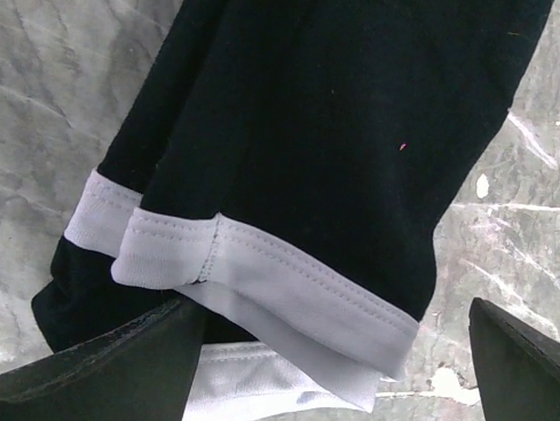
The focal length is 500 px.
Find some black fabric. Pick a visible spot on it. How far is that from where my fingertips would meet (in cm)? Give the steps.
Where the fingertips would meet: at (334, 309), depth ~ 14.9 cm
Black fabric: at (344, 75), depth ~ 13.1 cm
Ahead = object depth - fingertip depth = 13.1 - 14.9 = -1.8 cm
Right of the fingertips ~ 0.3 cm
Down from the fingertips ~ -6.4 cm
Straight-line distance = sqrt(ahead**2 + right**2 + down**2) = sqrt((-1.8)**2 + 0.3**2 + (-6.4)**2) = 6.7 cm
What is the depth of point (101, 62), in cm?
13.0
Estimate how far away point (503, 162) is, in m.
0.18
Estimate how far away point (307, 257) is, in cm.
13.8
